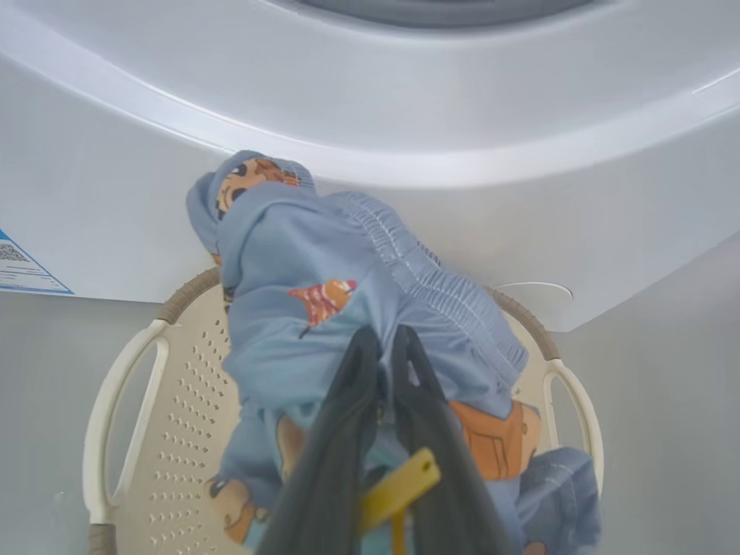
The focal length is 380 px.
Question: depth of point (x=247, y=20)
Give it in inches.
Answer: 5.4 in

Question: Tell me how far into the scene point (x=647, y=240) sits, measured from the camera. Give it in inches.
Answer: 8.6 in

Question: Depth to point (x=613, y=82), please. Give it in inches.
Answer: 5.9 in

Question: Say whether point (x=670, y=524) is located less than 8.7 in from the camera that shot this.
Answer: No

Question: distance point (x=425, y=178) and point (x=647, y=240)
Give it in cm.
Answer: 14.7 cm

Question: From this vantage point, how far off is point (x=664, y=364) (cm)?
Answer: 40.8 cm

